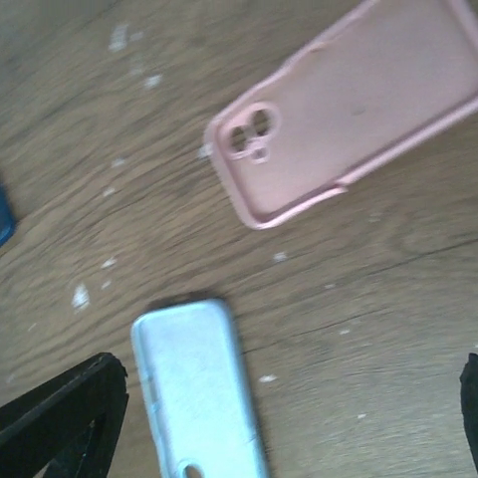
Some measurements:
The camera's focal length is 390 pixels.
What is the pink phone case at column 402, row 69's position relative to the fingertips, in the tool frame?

5.7 centimeters right, 6.6 centimeters up and 14.9 centimeters forward, relative to the hand.

